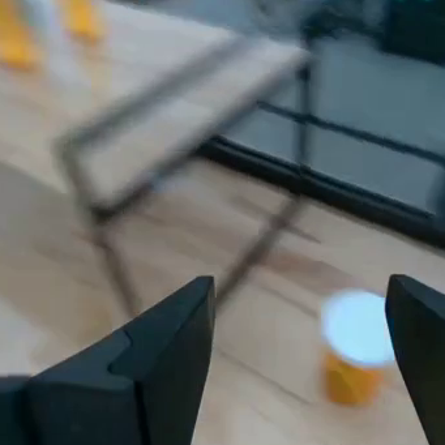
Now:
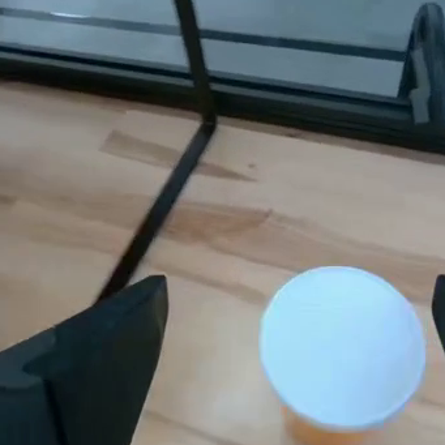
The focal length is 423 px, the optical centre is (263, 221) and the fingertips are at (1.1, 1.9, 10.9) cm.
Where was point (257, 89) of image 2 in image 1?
[334, 185]
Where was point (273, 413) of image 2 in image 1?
[313, 371]
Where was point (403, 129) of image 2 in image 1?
[428, 231]
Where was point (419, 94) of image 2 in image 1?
[442, 213]
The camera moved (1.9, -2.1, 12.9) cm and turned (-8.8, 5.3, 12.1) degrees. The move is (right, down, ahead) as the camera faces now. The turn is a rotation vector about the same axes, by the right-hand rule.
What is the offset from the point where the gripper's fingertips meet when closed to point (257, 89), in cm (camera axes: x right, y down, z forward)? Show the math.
Same point in image 1: (334, 185)
Lens distortion: small
Without the rotation = (334, 185) rotated by (8.8, -5.3, -12.1) degrees = (280, 109)
Parallax in x = 280 − 257 = 23 px
Pixels from centre = 280 − 263 = 17 px
Depth = (focal length × move right − pixels from centre × move ahead) ÷ parallax = (423 × 1.9 − 17 × 12.9) ÷ 23 = (803.7 − 219.3) ÷ 23 = 584.4 ÷ 23 = 25.4 cm
Right of the camera = (x − centre x) × depth ÷ focal length = (257 − 263) × 25.4 ÷ 423 = -0.4 cm
Down from the camera = (y − centre y) × depth ÷ focal length = (89 − 221) × 25.4 ÷ 423 = -7.9 cm
Offset = (right, down, depth) − fingertips = (-0.4, -7.9, 25.4) − (1.1, 1.9, 10.9) = (-1.5, -9.8, 14.5) cm
Between the fingers? no
